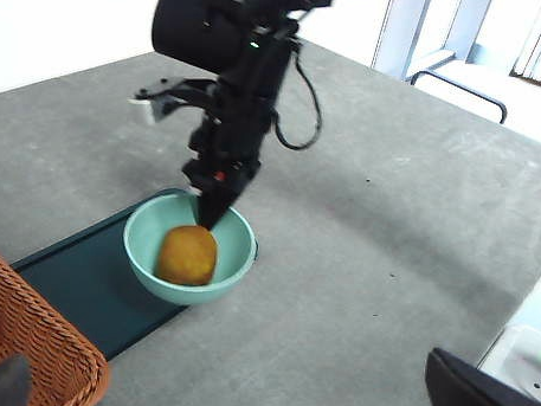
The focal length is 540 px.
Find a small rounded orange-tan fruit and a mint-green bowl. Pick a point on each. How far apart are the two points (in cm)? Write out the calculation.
Small rounded orange-tan fruit: at (188, 249), depth ≈ 54.4 cm
Mint-green bowl: at (162, 213), depth ≈ 57.3 cm
Offset in the image plane ≈ 4.8 cm
Depth offset = 57.3 − 54.4 = 2.9 cm
Straight-line distance = √(offset in the image plane² + depth offset²) = √(4.8² + 2.9²) = 5.6 cm
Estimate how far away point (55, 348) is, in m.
0.455
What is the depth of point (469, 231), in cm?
73.3
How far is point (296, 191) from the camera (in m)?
0.759
